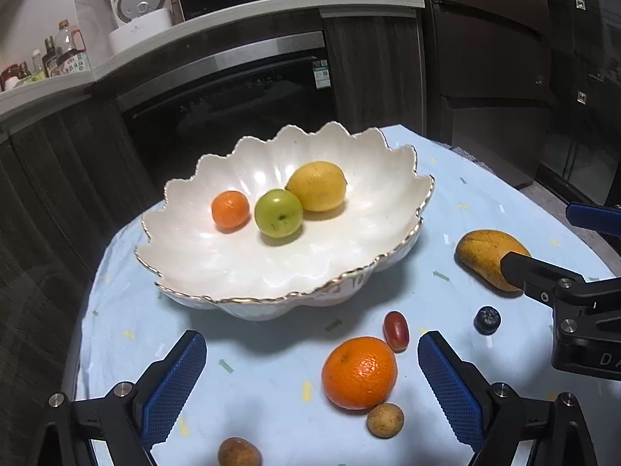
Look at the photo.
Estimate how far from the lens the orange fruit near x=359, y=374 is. About 5.4 inches.
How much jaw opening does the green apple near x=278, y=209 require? About 1.8 inches.
